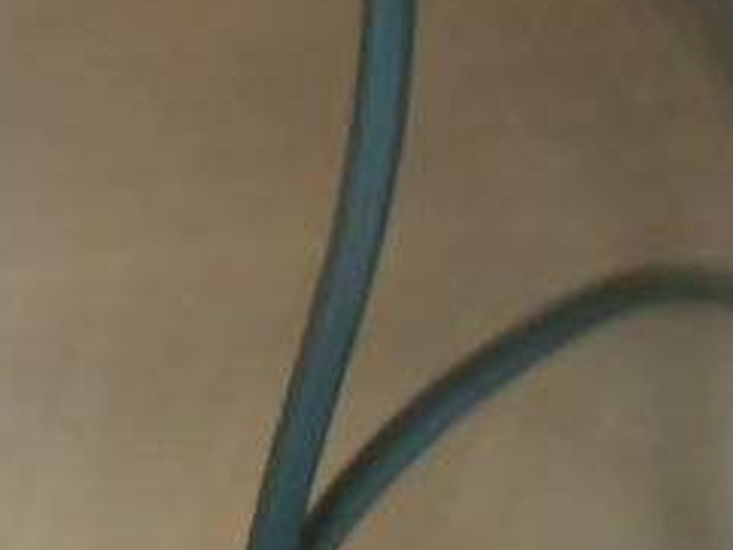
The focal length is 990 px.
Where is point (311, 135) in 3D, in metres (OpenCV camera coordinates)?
(-0.011, -0.027, 0.197)

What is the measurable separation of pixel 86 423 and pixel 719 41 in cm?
14.6

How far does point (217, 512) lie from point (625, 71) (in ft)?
0.39

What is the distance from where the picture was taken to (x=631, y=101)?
8.13 inches

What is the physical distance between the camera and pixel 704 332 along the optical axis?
0.20 metres

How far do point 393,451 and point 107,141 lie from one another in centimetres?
8.2

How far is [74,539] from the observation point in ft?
0.58

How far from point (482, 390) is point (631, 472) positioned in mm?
32

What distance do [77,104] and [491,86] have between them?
0.267ft

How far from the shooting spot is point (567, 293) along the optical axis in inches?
7.79

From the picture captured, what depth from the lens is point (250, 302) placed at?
190 millimetres

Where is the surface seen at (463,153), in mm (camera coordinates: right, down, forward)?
(18, -23, 200)

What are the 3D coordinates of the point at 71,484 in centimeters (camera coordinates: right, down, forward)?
(-5.6, 4.0, 17.9)

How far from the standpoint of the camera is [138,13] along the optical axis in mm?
197

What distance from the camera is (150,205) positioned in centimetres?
19.1

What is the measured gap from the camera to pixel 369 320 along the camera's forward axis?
0.19 meters

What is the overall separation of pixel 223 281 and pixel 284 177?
0.02 m

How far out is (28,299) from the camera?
0.18 meters
